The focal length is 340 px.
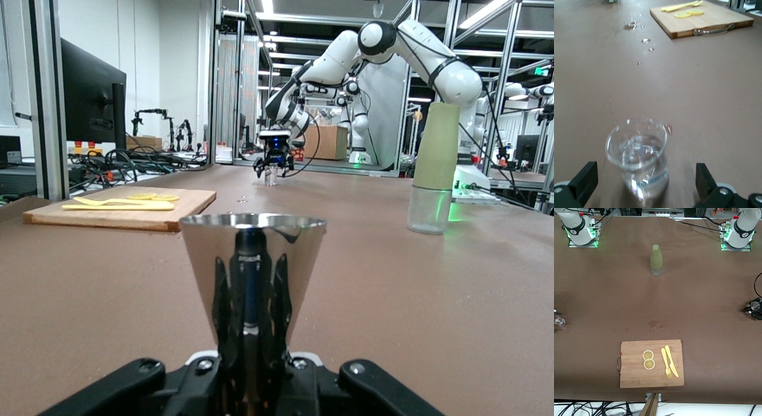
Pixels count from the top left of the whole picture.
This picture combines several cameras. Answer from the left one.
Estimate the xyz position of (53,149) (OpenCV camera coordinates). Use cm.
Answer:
(-42.6, -11.9, 62.5)

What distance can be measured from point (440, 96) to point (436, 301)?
0.85 m

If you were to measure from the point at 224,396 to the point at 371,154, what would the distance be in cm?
318.2

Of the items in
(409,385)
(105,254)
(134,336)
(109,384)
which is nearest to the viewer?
(109,384)

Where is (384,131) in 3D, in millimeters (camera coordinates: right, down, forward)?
(910, -701, 2910)

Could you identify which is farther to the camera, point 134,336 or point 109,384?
point 134,336

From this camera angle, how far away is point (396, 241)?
553mm

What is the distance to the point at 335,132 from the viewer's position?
332.9 cm

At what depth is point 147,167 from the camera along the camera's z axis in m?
1.33

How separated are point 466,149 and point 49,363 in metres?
1.15

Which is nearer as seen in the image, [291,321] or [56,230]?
[291,321]

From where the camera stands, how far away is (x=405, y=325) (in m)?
0.29

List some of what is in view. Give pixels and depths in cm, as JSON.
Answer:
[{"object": "shiny metal cone-shaped cup", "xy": [252, 286], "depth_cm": 9.7}]

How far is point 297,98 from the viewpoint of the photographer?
4.794 ft

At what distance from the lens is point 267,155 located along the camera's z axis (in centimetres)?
116.1

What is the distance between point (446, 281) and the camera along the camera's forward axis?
394 mm

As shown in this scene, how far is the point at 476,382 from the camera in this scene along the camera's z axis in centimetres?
22.1

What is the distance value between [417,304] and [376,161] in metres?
2.90
